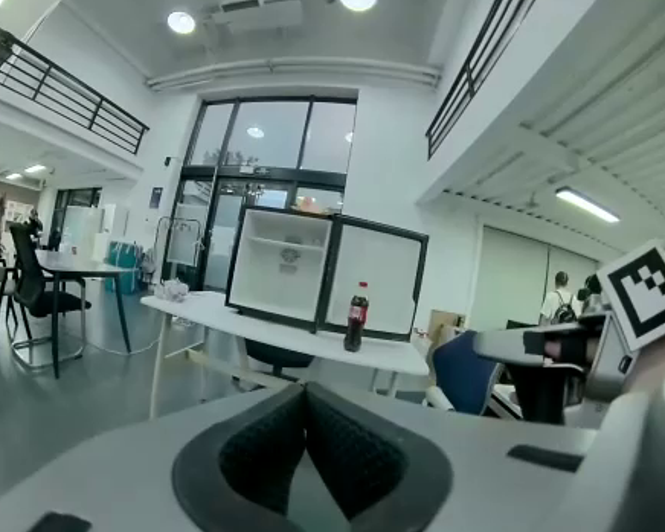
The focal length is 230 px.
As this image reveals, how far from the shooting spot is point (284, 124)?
4103 mm

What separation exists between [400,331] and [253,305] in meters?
0.637

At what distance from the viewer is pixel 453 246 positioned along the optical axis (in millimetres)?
3653

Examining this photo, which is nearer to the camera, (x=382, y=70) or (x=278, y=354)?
(x=278, y=354)

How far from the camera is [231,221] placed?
13.529 feet

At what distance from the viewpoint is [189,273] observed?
4035mm

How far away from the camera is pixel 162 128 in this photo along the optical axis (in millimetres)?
3784

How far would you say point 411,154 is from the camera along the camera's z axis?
12.155ft

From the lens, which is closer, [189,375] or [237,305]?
[237,305]

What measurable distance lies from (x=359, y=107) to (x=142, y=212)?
467.7 centimetres

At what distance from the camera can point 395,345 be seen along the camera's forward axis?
94.6cm

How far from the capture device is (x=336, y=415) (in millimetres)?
79

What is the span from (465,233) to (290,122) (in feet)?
12.517

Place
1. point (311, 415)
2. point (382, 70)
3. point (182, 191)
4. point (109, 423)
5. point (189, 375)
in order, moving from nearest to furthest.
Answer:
point (311, 415) → point (109, 423) → point (189, 375) → point (382, 70) → point (182, 191)

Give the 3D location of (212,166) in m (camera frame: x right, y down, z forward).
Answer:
(-2.340, -2.020, 4.041)

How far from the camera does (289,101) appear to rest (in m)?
4.124

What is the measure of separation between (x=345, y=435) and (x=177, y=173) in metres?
5.324

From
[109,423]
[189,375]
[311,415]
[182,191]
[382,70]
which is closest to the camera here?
[311,415]

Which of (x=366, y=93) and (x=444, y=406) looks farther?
(x=366, y=93)

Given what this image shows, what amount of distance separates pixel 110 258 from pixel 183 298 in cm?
360.6

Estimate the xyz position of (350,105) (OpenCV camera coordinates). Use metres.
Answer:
(0.408, -3.162, 4.087)

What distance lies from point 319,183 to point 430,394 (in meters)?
3.751

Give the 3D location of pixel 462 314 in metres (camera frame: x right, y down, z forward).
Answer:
(2.175, 0.786, 3.572)
